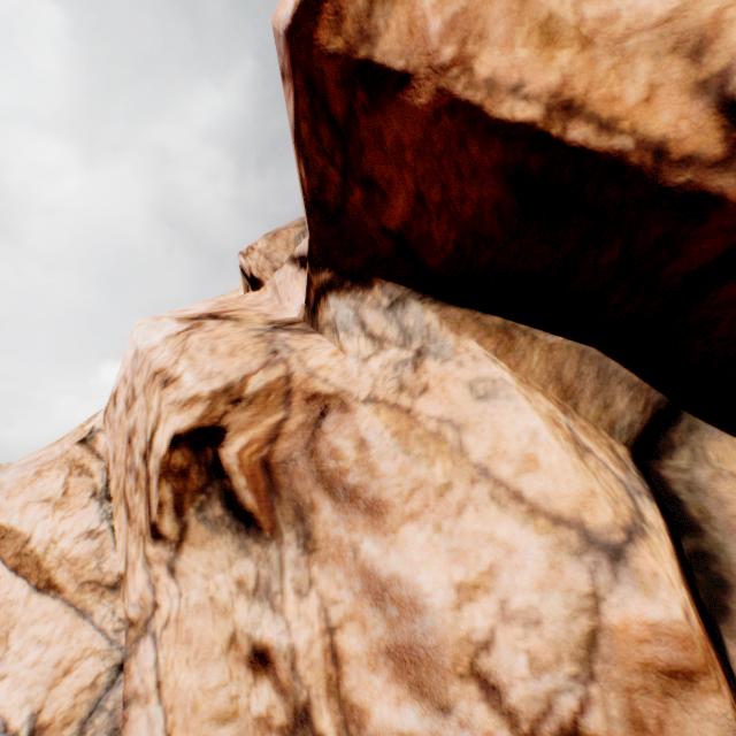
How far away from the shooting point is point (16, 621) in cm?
1074

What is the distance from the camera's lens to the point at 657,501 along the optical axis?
3.22m

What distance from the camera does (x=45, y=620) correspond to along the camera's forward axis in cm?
1059

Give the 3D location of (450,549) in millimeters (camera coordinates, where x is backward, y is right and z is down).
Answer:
(-2889, 645, 1422)

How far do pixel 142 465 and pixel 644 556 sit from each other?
5652 millimetres

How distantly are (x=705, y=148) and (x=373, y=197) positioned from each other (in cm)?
286

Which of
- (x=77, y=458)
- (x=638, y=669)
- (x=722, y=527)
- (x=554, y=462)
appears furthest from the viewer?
(x=77, y=458)

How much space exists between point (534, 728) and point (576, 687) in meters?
0.44

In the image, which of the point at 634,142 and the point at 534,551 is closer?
the point at 534,551

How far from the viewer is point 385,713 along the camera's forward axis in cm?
303

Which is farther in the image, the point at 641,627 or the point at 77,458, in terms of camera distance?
the point at 77,458

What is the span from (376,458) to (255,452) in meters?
1.26

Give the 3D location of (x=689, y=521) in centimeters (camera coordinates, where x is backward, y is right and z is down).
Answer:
(-329, 287, 137)

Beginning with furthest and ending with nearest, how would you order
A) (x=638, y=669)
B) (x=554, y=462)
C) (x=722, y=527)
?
(x=722, y=527) > (x=554, y=462) > (x=638, y=669)

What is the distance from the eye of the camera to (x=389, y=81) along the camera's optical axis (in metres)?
3.24

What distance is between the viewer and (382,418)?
378 cm

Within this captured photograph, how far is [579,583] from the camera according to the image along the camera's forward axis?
2.41m

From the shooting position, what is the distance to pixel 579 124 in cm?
303

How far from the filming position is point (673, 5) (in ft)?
9.42

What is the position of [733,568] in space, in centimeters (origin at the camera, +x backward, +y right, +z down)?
(-298, 296, 162)

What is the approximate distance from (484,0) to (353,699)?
598 centimetres

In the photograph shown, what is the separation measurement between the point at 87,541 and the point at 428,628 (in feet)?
39.5

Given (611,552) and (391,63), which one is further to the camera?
(391,63)
